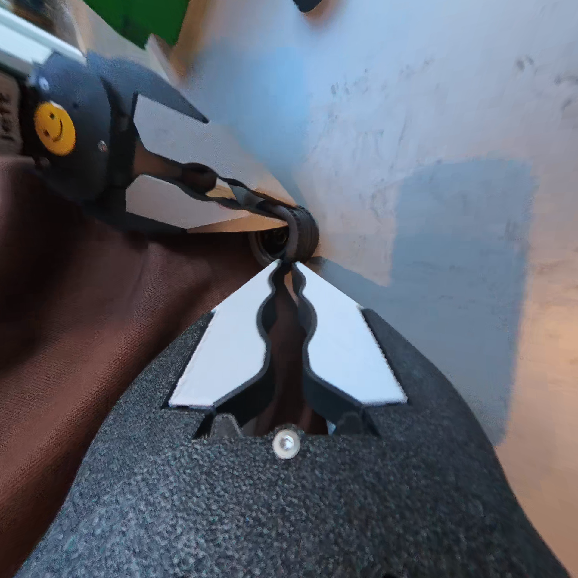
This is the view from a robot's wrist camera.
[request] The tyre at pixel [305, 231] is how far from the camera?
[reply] 14.1 cm
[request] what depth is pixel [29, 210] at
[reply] 14.5 cm
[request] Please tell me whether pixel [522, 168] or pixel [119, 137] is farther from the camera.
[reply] pixel [119, 137]
